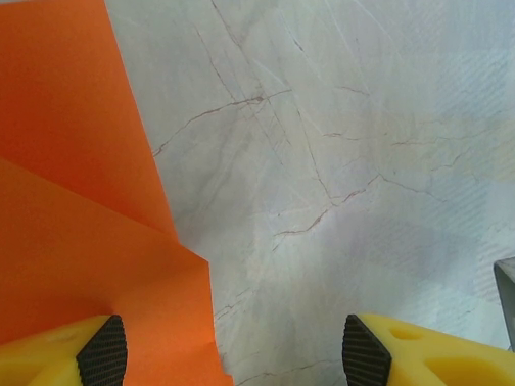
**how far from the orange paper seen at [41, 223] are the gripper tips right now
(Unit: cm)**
4.9 cm

